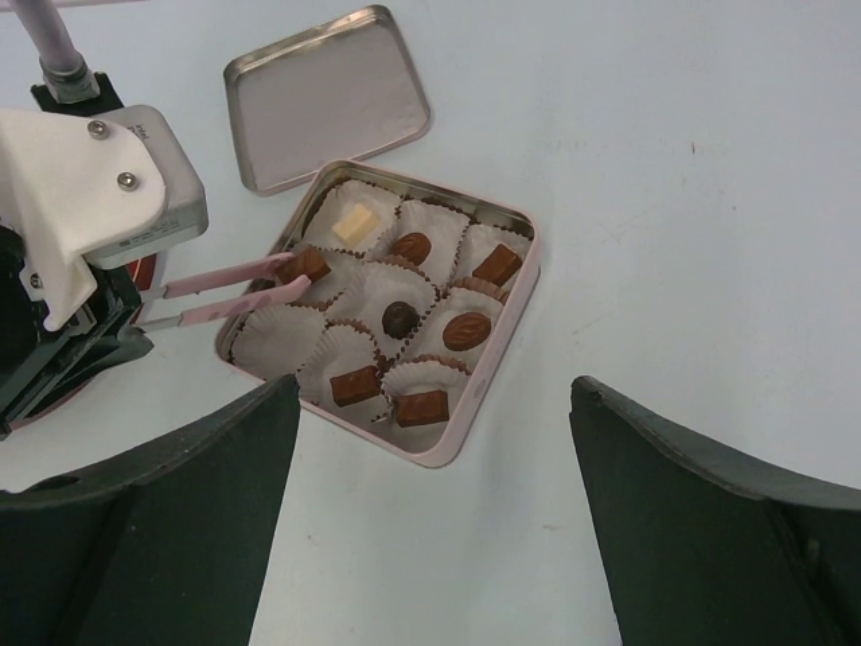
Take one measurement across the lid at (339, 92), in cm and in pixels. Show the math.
True size ≈ 18.8 cm
Edges: (232, 134), (412, 65)
Size in pixels = √((412 − 232)² + (134 − 65)²) = 193 px
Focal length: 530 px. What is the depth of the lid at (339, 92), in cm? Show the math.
Depth = focal length × true size ÷ size in pixels = 530 × 18.8 ÷ 193 = 51.6 cm
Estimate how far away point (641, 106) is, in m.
0.437
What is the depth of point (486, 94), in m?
0.474
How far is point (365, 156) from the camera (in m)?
0.469
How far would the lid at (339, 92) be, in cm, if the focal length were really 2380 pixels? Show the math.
Depth = focal length × true size ÷ size in pixels = 2380 × 18.8 ÷ 193 = 231.8 cm
